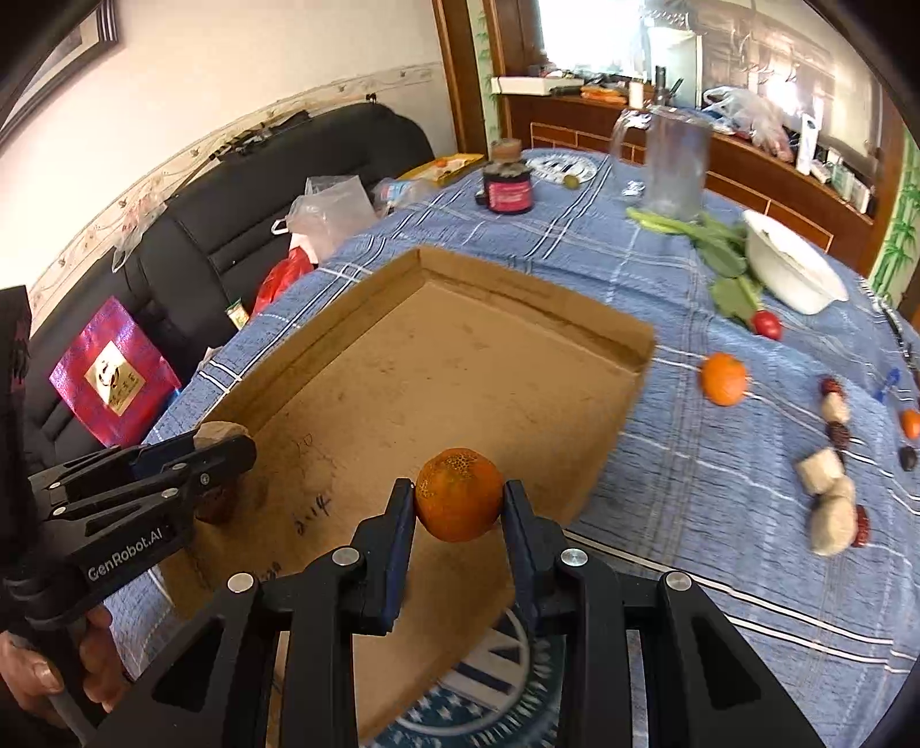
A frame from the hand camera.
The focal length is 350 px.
- farthest of the dark red fruit and the blue checked tablecloth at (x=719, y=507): the dark red fruit
- the orange tangerine grasp width: 2.7 cm
- Distance (the blue checked tablecloth, the orange tangerine at (x=459, y=493)): 16.1 cm
